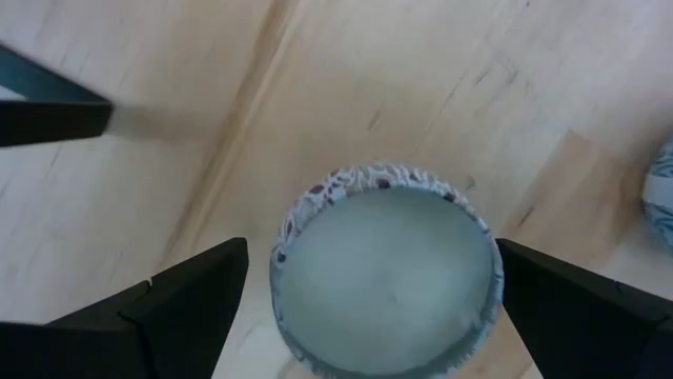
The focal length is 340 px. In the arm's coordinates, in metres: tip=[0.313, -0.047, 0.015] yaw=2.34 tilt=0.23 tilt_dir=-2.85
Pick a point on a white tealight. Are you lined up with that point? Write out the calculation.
White tealight: pixel (389, 268)
Spot straight below the gripper: (370, 251)
Gap right in the image ~ 0.001 m
Gap up in the image ~ 0.004 m
Image right, in the arm's axes = (cos(yaw), sin(yaw)) = (cos(2.34), sin(2.34)) = (-0.696, 0.718)
Image up, in the arm's axes = (-sin(yaw), cos(yaw)) = (-0.718, -0.696)
Move = gap right * image right + gap up * image up = 0.001 * (-0.696, 0.718) + 0.004 * (-0.718, -0.696) = (-0.004, -0.002) m
Target = tip + move = (0.313, -0.047) + (-0.004, -0.002) = (0.309, -0.049) m
Length of the move = sqrt((-0.004)**2 + (-0.002)**2) = 0.004 m
Lined up (within 0.02 m)? 0.004 < 0.02, so yes
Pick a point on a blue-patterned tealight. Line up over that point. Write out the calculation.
Blue-patterned tealight: pixel (657, 193)
Spot straight below the gripper: (370, 251)
Gap right in the image ~ 0.092 m
Gap up in the image ~ 0.018 m
Image right, in the arm's axes = (cos(yaw), sin(yaw)) = (cos(2.34), sin(2.34)) = (-0.696, 0.718)
Image up, in the arm's axes = (-sin(yaw), cos(yaw)) = (-0.718, -0.696)
Move = gap right * image right + gap up * image up = 0.092 * (-0.696, 0.718) + 0.018 * (-0.718, -0.696) = (-0.077, 0.054) m
Target = tip + move = (0.313, -0.047) + (-0.077, 0.054) = (0.236, 0.007) m
Length of the move = sqrt((-0.077)**2 + 0.054**2) = 0.094 m
Lined up before the move (within 0.02 m)? 0.094 >= 0.02, so no
